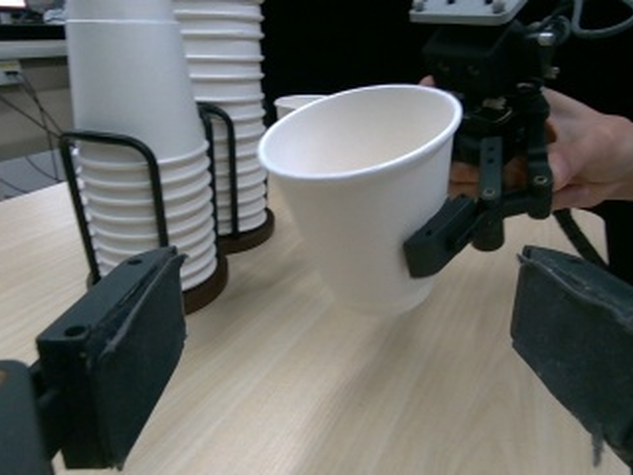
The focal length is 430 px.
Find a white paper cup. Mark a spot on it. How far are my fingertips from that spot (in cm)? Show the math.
Where the fingertips would meet: pixel (353, 261), depth ≈ 11.2 cm
White paper cup: pixel (357, 153), depth ≈ 22.8 cm
Forward = object depth - fingertip depth = 22.8 - 11.2 = 11.6 cm
Right of the fingertips ≈ 1.3 cm
Down from the fingertips ≈ -5.0 cm
Distance = sqrt(forward^2 + right^2 + down^2) = sqrt(11.6^2 + 1.3^2 + (-5.0)^2) = 12.7 cm
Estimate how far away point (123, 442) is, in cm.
7.3
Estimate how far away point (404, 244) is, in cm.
18.4
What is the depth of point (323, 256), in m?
0.202
